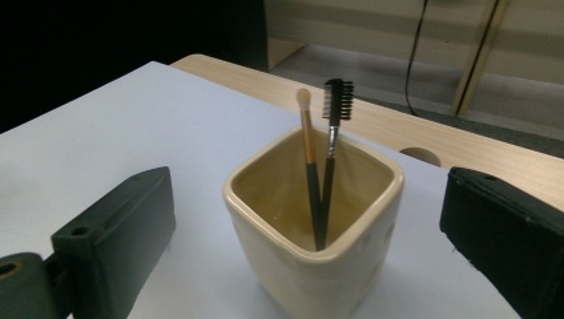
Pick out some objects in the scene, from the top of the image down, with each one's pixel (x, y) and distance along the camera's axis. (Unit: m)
makeup brush: [338, 93]; 0.180 m
makeup brush: [302, 95]; 0.187 m
white paper sheet: [53, 165]; 0.382 m
beige ceramic cup: [265, 197]; 0.209 m

